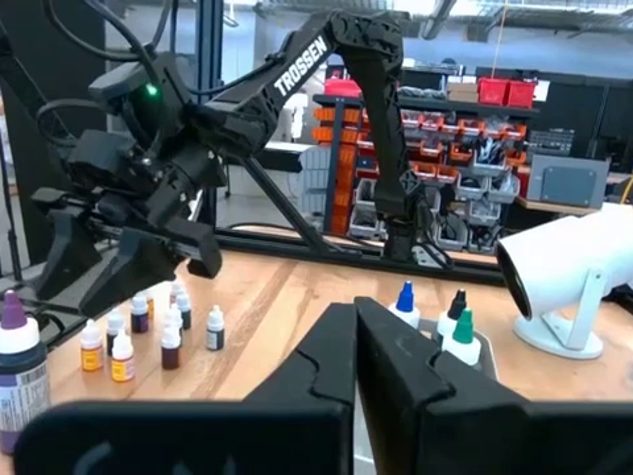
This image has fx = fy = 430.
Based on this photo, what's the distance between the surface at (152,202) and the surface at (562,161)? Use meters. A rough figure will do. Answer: roughly 2.24 meters
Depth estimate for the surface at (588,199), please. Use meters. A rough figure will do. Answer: roughly 2.10 meters
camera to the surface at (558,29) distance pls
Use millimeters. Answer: roughly 4130 millimeters
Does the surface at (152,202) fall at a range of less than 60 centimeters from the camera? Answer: yes
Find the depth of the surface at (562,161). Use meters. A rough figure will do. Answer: roughly 2.11 meters
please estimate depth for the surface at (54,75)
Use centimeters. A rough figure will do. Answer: roughly 234 centimeters
